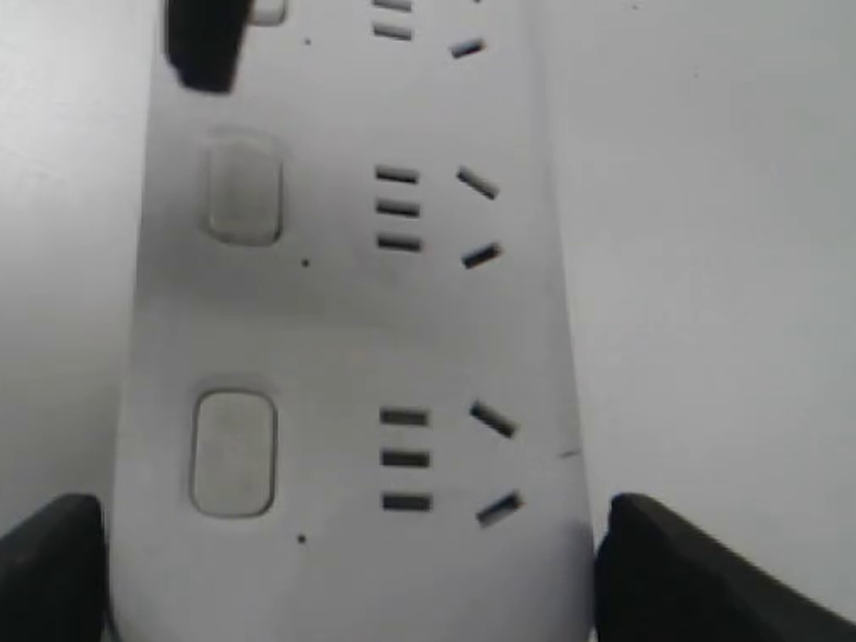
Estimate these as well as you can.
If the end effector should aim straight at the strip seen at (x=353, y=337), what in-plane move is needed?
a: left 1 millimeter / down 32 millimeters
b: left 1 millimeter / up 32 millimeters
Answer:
b
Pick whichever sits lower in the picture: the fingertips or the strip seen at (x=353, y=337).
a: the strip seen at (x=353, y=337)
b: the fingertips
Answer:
b
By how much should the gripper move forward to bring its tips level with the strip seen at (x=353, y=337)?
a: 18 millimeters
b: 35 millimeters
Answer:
a
